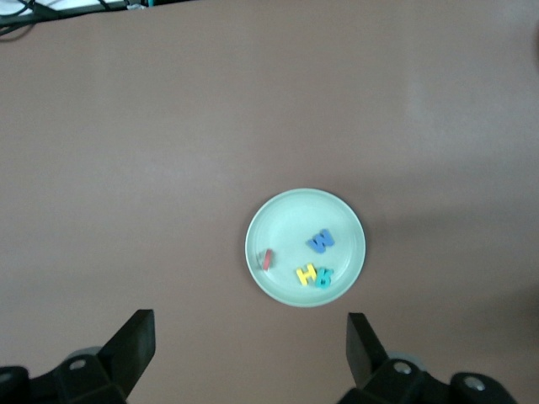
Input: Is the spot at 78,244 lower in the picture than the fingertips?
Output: No.
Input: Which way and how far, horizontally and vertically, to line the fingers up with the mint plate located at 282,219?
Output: I'd say 2.7 centimetres to the right and 0.4 centimetres up.
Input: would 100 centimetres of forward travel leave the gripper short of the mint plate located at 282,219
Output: No
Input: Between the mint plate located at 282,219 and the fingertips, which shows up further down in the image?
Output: The fingertips are further down in the image.
